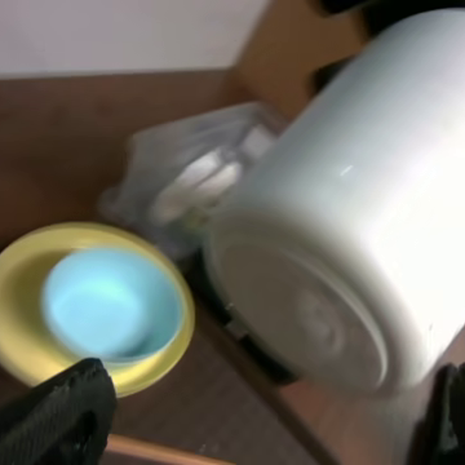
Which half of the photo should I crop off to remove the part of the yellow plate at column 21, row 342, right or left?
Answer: Left
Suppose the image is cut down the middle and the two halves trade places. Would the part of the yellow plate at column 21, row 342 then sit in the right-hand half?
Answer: Yes
